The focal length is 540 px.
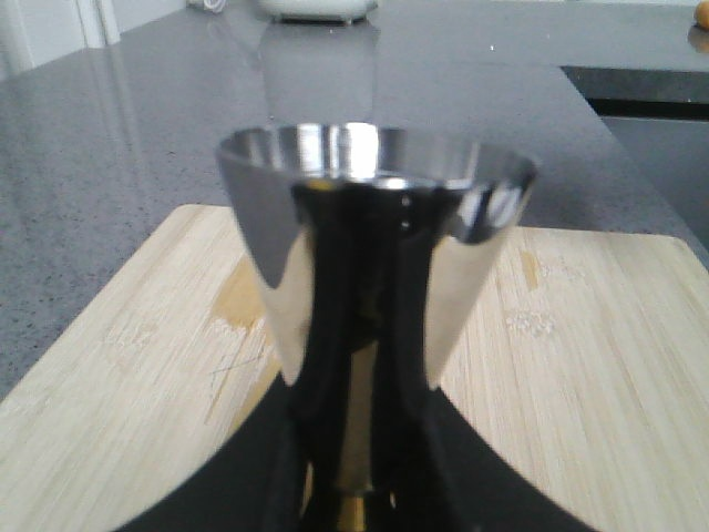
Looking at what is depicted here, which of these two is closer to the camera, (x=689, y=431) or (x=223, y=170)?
(x=223, y=170)

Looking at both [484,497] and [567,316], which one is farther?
[567,316]

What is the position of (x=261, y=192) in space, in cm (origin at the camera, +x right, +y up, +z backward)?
(-1.1, 0.6, -6.3)

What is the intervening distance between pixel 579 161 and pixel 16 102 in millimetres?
518

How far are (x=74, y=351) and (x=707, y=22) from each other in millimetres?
1061

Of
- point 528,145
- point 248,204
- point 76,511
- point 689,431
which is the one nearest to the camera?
point 248,204

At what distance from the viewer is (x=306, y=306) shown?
6.8 centimetres

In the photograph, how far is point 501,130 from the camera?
0.488m

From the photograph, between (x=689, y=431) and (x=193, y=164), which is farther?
(x=193, y=164)

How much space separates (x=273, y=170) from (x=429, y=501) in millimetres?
47

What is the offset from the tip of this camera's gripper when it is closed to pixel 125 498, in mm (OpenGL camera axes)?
(-65, -40, -41)

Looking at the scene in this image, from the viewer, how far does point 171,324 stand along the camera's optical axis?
224 millimetres

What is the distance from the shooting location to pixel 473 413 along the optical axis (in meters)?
0.185

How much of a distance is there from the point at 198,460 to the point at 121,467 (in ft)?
0.075

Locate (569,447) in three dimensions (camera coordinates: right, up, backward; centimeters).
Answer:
(6.8, -6.5, -17.5)

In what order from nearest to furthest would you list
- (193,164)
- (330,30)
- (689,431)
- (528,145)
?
(689,431)
(193,164)
(528,145)
(330,30)

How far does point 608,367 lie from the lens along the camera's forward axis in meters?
0.206

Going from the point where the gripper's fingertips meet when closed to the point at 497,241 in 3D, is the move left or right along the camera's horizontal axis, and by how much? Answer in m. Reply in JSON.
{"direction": "right", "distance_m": 0.022}

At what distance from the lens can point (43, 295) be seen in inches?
10.61

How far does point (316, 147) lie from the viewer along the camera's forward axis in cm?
9.8

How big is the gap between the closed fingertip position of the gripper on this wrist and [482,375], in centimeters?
9.8

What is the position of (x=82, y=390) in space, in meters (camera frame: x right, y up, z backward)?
(-0.095, -0.051, -0.192)

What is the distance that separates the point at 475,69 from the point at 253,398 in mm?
582

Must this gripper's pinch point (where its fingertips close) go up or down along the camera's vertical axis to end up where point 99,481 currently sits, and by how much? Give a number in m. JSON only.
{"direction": "down", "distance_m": 0.037}

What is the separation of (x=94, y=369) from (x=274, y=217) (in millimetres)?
170

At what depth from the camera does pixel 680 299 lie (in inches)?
9.55

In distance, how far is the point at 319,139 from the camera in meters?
0.098
